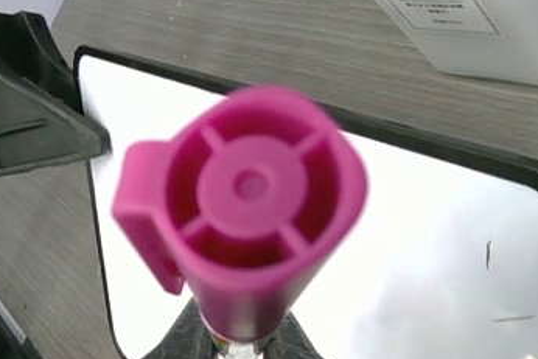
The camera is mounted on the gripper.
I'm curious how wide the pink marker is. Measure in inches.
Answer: 0.8
